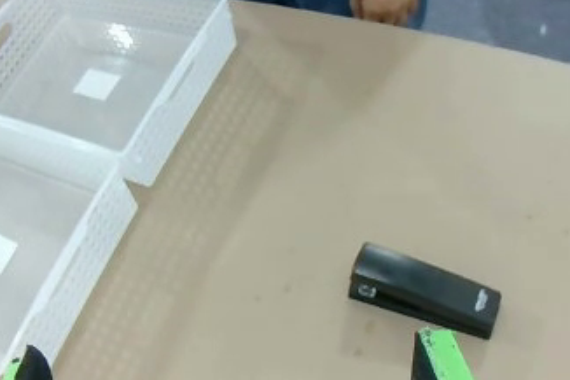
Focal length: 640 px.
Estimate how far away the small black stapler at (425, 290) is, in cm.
47.6
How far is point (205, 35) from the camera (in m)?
0.59
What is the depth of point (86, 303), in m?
0.55
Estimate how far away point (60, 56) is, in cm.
72.0
